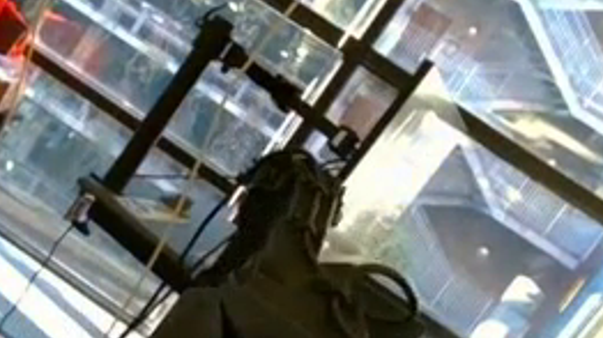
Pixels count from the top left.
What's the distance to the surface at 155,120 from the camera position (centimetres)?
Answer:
approx. 140.5 cm
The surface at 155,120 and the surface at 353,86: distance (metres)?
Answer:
approx. 2.079 m
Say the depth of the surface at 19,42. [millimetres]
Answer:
approx. 2763 mm
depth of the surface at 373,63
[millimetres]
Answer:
approx. 3375 mm
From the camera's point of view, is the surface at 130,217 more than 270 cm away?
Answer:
no
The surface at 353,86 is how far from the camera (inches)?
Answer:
approx. 134.2 in
